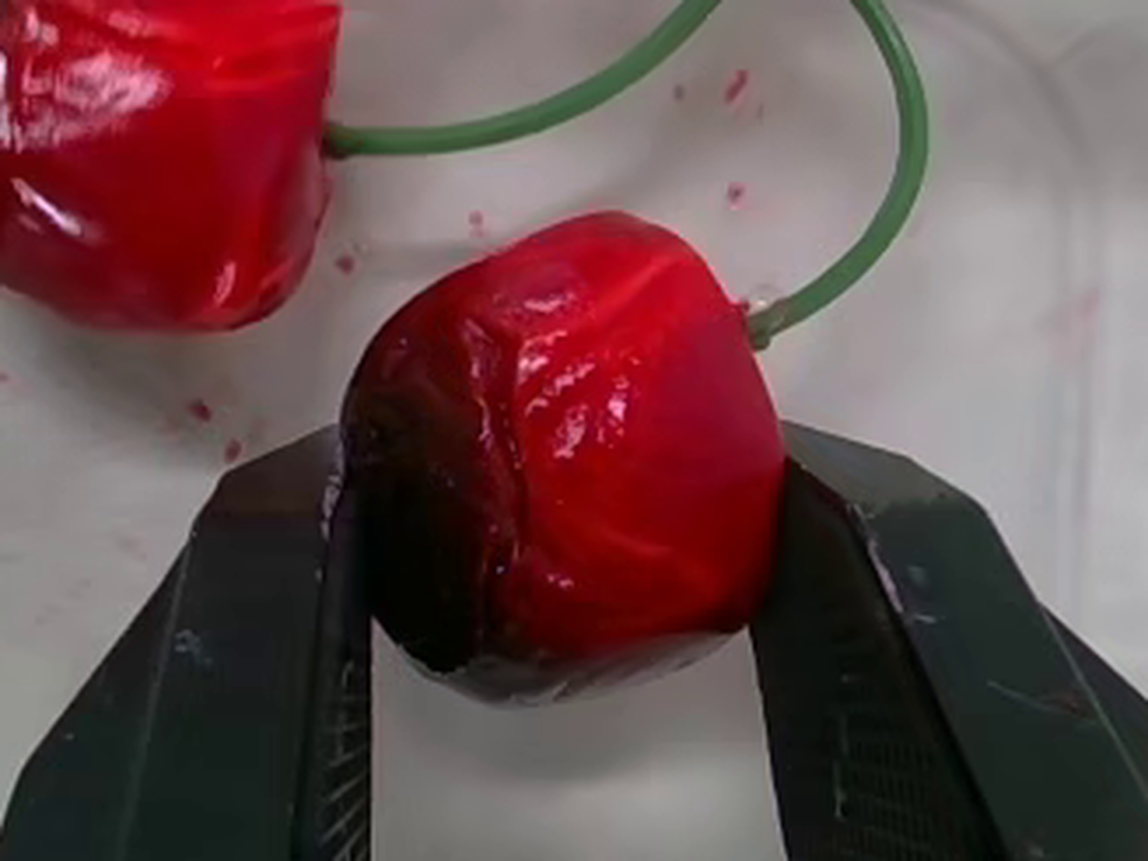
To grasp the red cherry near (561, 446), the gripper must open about 1.1 inches.
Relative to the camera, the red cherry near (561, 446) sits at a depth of 3.2 inches.
